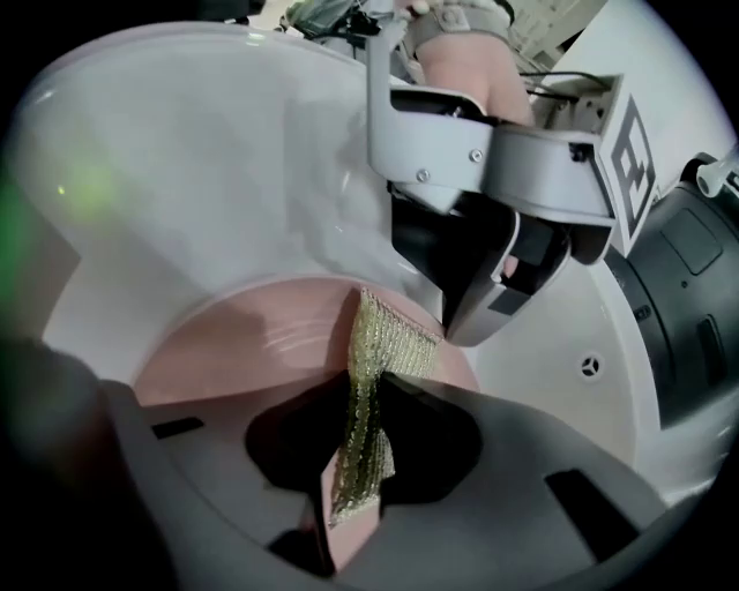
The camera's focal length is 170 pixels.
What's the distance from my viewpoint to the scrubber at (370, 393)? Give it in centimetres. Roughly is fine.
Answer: 8 cm or so.
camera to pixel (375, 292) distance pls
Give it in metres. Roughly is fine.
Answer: Somewhere near 0.12 m.
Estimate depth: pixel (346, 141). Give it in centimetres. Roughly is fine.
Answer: 11 cm from the camera.
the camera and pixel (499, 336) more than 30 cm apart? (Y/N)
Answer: N.
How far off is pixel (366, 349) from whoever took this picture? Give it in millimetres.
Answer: About 84 mm from the camera.
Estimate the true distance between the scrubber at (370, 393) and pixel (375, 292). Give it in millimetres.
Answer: It's about 66 mm.
